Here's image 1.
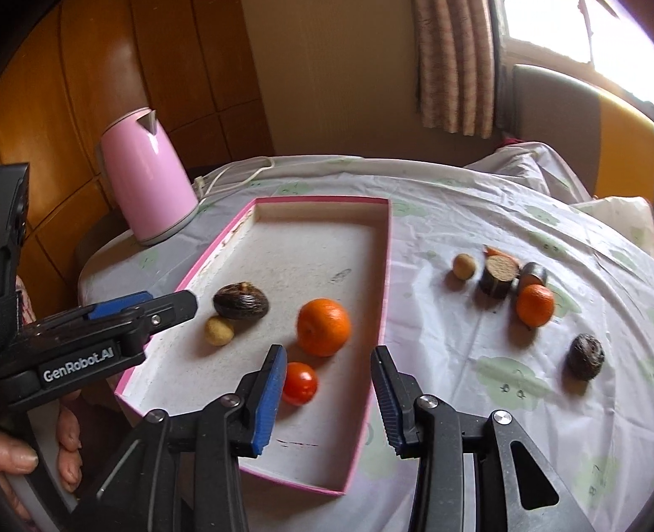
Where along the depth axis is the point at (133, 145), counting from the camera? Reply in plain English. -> Depth: 11.6 in.
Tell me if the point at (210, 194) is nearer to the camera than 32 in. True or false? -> true
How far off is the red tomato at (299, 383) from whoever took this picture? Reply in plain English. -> It's about 5.8 in away.
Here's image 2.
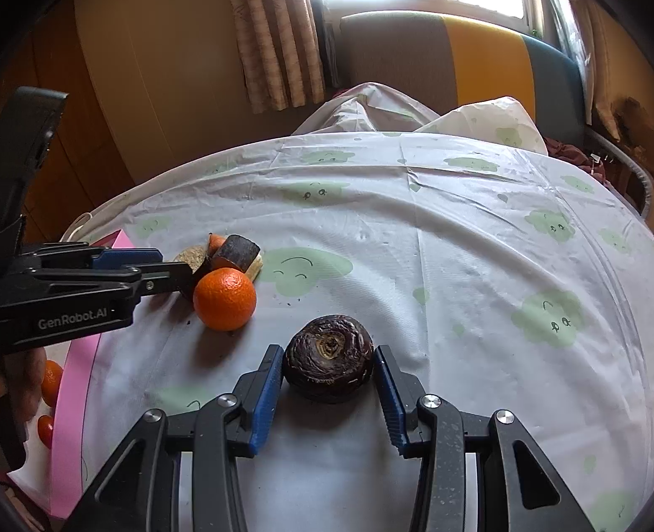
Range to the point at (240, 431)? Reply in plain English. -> About 2.5 in from the camera.
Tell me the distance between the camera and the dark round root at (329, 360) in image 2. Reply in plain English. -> Maybe 4.2 in.
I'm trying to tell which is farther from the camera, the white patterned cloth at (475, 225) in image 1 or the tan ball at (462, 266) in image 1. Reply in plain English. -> Looks like the white patterned cloth.
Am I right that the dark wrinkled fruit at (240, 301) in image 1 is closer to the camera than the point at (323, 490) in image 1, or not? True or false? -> false
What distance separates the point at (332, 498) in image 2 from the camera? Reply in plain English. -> Roughly 3.0 in from the viewpoint.
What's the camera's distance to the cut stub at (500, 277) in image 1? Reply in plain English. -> Its depth is about 7.8 in.
